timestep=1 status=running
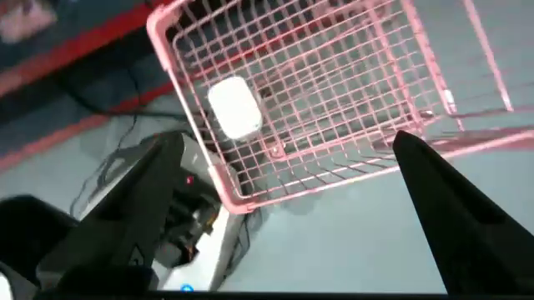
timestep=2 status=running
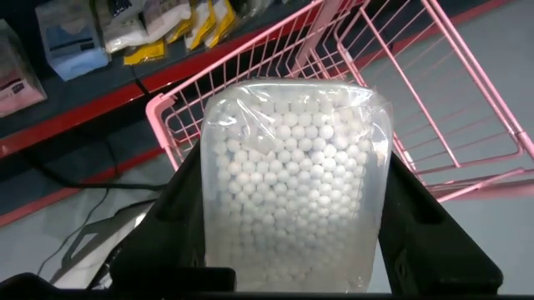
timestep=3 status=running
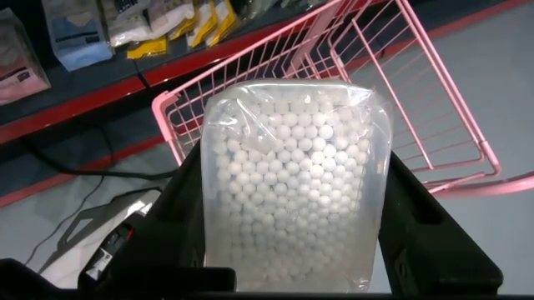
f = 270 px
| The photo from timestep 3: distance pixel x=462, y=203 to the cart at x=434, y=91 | 53.5 cm |
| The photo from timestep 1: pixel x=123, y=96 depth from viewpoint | 109.0 cm |
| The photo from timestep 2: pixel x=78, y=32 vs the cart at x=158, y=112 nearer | The cart at x=158, y=112 |
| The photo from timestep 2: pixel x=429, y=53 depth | 123.9 cm |
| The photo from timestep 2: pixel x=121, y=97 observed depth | 69.9 cm |
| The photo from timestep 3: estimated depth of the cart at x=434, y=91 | 131.4 cm |
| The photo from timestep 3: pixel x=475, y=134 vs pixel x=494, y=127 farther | Pixel x=494, y=127 |
